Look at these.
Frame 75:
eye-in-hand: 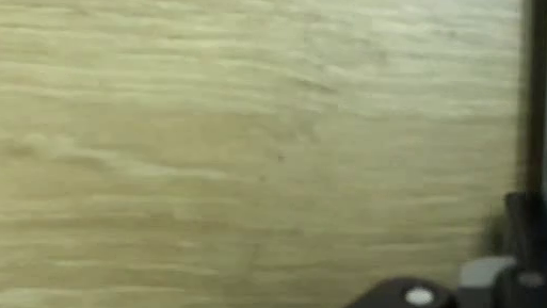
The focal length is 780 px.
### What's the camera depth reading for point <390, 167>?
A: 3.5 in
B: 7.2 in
B

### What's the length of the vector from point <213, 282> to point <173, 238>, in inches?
0.6 in

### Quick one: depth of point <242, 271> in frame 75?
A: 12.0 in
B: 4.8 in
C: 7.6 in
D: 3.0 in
C

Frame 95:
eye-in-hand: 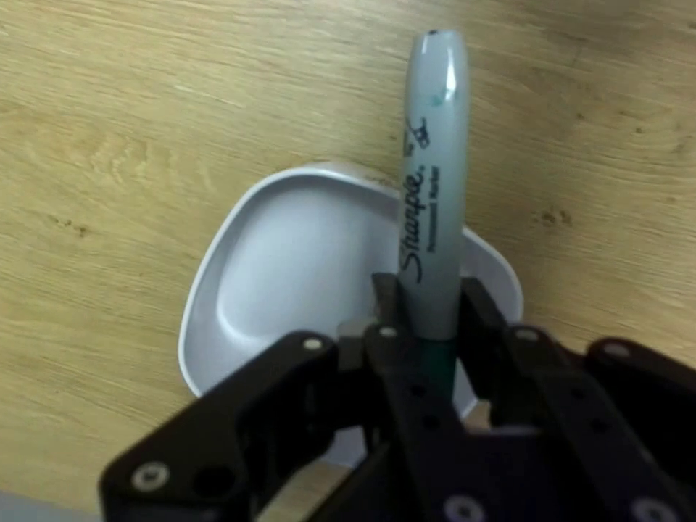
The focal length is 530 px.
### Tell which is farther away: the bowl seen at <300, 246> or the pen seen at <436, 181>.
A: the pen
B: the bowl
B

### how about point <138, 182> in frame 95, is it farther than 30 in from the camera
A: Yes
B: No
B

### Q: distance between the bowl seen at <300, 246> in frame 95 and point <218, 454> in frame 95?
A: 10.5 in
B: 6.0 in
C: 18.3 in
A

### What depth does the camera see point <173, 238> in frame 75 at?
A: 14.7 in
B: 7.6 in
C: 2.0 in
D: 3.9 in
B

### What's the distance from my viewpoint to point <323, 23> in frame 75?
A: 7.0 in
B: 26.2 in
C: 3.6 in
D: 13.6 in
A

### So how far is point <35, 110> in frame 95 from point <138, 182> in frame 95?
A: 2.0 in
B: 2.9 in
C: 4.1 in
B

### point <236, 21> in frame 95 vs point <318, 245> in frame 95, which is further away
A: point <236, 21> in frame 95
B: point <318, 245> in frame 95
B

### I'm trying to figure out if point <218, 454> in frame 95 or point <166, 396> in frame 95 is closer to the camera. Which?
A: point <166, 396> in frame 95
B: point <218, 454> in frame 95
B

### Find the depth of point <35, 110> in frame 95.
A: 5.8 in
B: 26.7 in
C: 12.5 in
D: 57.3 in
C

